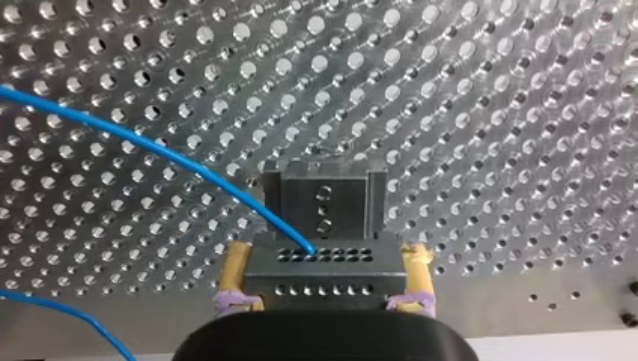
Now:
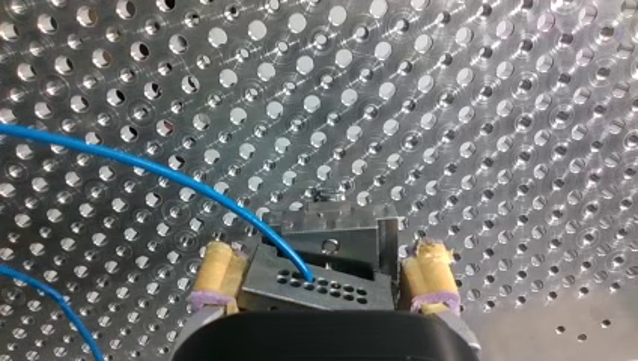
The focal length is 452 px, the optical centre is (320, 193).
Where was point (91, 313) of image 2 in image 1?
[94, 247]
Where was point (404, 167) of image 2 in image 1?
[401, 133]
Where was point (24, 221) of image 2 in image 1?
[37, 155]
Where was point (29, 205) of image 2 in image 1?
[43, 140]
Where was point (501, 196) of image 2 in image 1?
[490, 167]
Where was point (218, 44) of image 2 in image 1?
out of view
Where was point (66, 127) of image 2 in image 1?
[83, 67]
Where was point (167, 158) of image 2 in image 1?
[178, 106]
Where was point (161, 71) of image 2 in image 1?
[178, 20]
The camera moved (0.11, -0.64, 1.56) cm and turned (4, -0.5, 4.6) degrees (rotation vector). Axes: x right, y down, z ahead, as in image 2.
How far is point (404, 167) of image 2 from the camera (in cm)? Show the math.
Match in image 1: (401, 133)
Lens distortion: small
Without the rotation = (401, 133) rotated by (-4, 0.5, -4.6) degrees = (401, 158)
Disparity in y = 158 - 167 = -9 px, too small to triangulate
Depth ≈ 25.4 cm
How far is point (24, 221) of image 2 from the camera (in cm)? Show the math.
Match in image 1: (37, 155)
Lens distortion: small
Without the rotation = (37, 155) rotated by (-4, 0.5, -4.6) degrees = (42, 209)
Disparity in x = 42 - 24 = 18 px
Pixels from centre = 42 - 320 = -278 px
Depth = (focal length · move right - pixels from centre · move ahead) / disparity = (452 · 0.11 - (-278) · 1.56) / 18 = (49.72 - (-433.68)) / 18 = 483.4 / 18 = 26.9 cm
